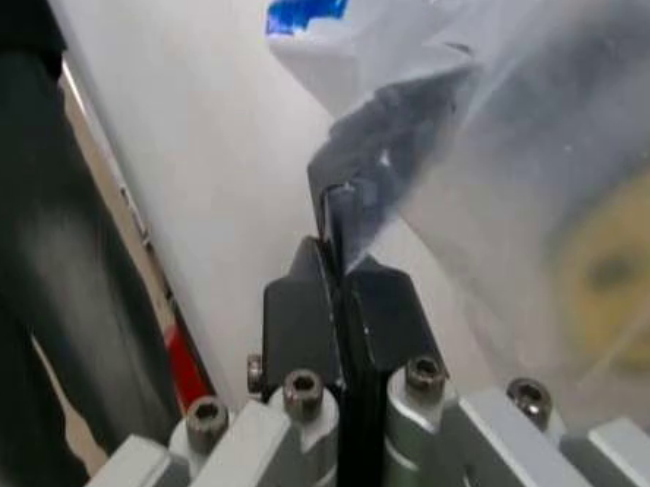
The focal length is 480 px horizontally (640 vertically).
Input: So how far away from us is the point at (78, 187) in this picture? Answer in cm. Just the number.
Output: 71.7
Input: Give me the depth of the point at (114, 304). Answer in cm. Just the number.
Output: 72.7
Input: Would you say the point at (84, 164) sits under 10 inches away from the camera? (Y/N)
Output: N
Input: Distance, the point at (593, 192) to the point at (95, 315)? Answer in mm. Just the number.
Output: 691
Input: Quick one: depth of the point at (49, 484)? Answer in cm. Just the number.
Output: 72.9
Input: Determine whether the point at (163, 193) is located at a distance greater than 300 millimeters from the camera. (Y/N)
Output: Y
